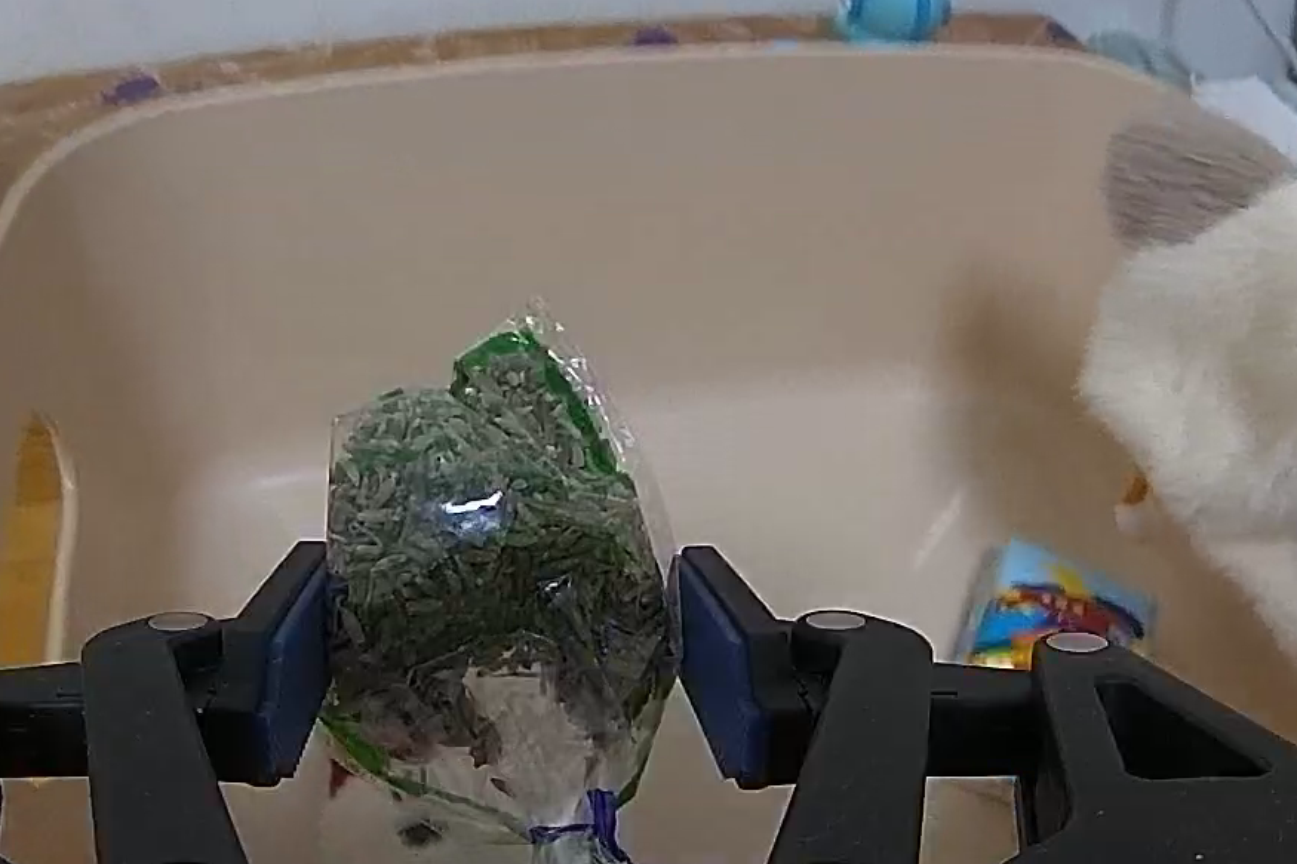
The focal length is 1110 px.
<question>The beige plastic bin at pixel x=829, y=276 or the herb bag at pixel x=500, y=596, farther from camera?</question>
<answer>The beige plastic bin is farther.</answer>
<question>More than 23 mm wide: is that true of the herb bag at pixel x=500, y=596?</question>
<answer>Yes.</answer>
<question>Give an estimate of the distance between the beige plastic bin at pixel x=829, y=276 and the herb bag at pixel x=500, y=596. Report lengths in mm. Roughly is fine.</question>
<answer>I'd say 201 mm.</answer>
